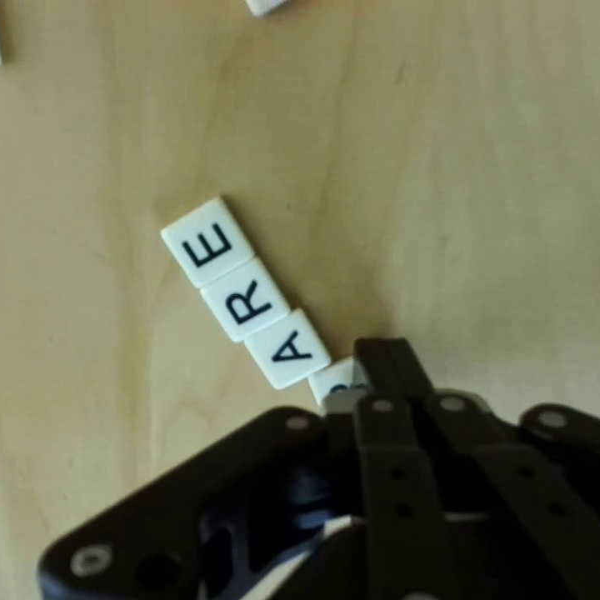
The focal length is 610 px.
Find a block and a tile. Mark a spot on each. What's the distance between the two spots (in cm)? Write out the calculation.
Block: pixel (207, 242), depth ~ 15.7 cm
Tile: pixel (243, 298), depth ~ 16.2 cm
Gap in the image plane ~ 1.7 cm
Depth gap = 16.2 - 15.7 = 0.5 cm
Distance = sqrt(gap in the image plane**2 + depth gap**2) = sqrt(1.7**2 + 0.5**2) = 1.8 cm
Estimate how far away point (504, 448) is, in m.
0.10
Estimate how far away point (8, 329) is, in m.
0.17
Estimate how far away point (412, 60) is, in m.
0.14
